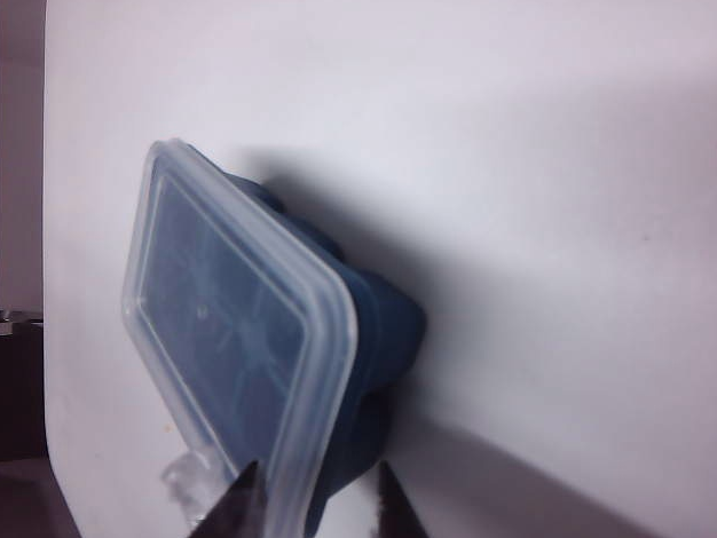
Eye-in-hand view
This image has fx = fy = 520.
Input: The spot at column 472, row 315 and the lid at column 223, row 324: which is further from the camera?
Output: lid at column 223, row 324
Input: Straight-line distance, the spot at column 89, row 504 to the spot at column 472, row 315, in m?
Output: 0.394
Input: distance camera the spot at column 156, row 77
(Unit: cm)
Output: 27.0
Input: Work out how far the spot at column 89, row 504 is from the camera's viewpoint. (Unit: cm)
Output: 39.4
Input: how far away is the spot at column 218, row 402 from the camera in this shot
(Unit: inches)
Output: 5.6
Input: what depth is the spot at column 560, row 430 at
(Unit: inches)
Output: 4.0
